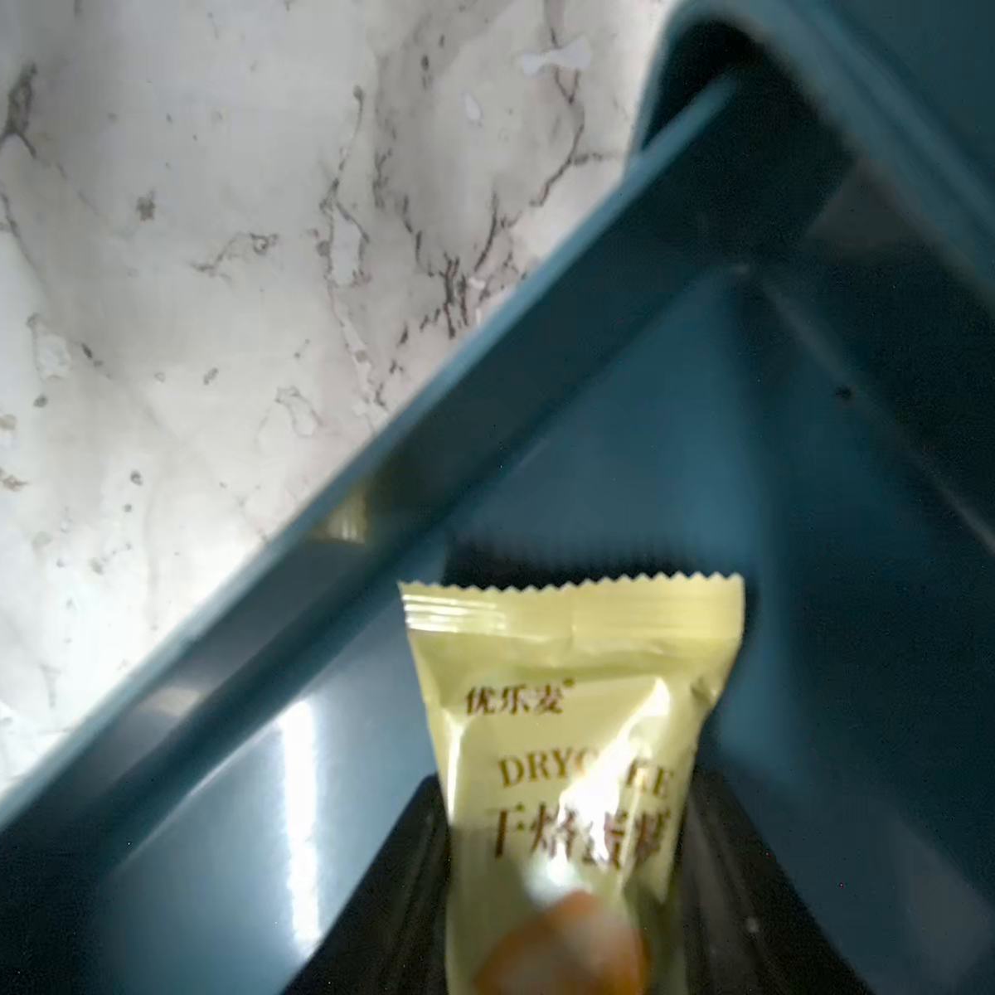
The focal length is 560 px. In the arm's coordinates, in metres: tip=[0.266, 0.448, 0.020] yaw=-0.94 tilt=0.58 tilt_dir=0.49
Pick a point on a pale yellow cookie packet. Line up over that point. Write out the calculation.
Pale yellow cookie packet: at (570, 681)
Spot straight below the gripper: (557, 812)
Gap right in the image ≈ 0.001 m
Gap up in the image ≈ 0.023 m
Image right, in the arm's axes = (cos(yaw), sin(yaw)) = (cos(-0.94), sin(-0.94)) = (0.590, -0.808)
Image up, in the arm's axes = (-sin(yaw), cos(yaw)) = (0.808, 0.590)
Move = gap right × image right + gap up × image up = 0.001 × (0.590, -0.808) + 0.023 × (0.808, 0.590) = (0.019, 0.013) m
New position = tip + move = (0.266, 0.448) + (0.019, 0.013) = (0.285, 0.461) m
Distance to move = √(0.019² + 0.013²) = 0.023 m
Lined up already (within 0.02 m)? 0.023 ≥ 0.02, so no
